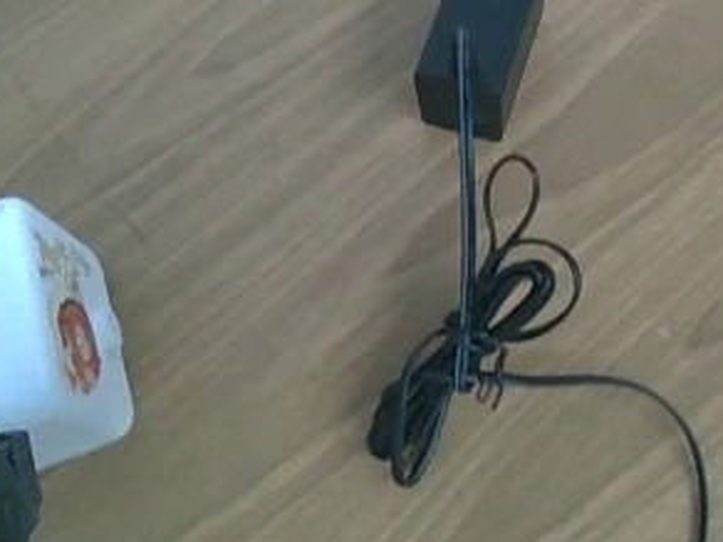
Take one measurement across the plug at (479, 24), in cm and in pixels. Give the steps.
Actual size ≈ 2.8 cm
Edge pixels: (438, 11), (531, 42)
Size in pixels = √((531 - 438)² + (42 - 11)²) = 98 px
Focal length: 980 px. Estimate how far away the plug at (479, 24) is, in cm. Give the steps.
Distance from the camera = focal length · actual size / size in pixels = 980 · 2.8 / 98 = 28.0 cm
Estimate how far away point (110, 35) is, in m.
0.317
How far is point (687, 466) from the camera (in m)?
0.259
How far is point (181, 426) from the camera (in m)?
0.267
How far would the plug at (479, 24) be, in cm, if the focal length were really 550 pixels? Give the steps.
Distance from the camera = focal length · actual size / size in pixels = 550 · 2.8 / 98 = 15.7 cm
